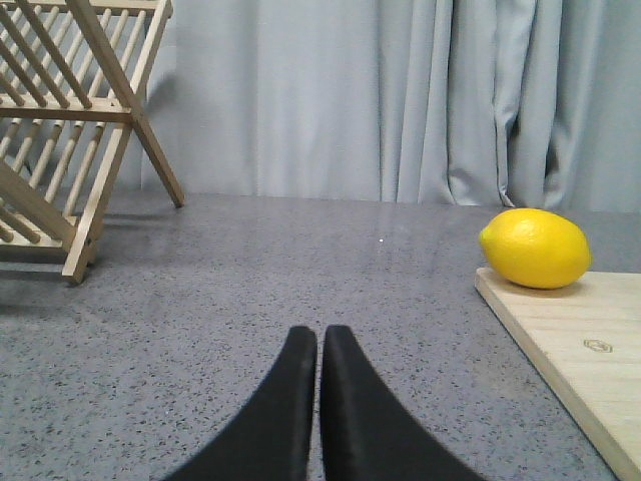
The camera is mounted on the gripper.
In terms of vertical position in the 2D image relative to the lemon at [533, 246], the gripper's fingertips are further down.
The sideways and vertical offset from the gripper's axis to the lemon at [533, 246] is 16.1 centimetres to the right and 7.5 centimetres down.
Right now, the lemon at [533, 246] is 29.7 centimetres from the gripper tips.
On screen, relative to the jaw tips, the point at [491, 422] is lower.
